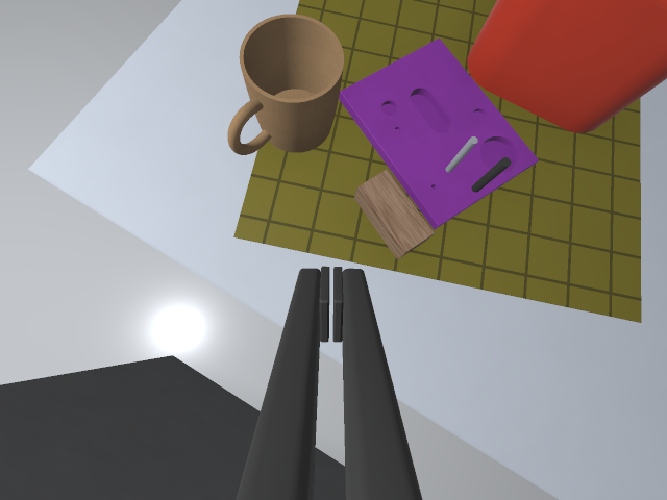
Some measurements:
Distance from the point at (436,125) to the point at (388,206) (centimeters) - 12 cm
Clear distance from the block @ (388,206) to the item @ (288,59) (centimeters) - 6 cm
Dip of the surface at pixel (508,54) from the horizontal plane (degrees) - 90 degrees
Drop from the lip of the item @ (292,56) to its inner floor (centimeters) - 8 cm
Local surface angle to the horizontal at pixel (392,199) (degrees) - 0 degrees
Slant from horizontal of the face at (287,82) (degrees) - 84 degrees
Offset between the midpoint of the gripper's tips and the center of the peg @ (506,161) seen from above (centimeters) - 20 cm
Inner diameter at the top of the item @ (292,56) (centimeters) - 8 cm
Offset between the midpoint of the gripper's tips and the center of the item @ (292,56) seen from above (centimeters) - 20 cm
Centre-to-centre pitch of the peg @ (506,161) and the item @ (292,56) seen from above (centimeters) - 19 cm
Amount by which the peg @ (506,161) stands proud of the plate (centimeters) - 6 cm
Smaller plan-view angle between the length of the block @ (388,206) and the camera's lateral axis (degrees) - 56 degrees
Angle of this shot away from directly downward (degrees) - 13 degrees
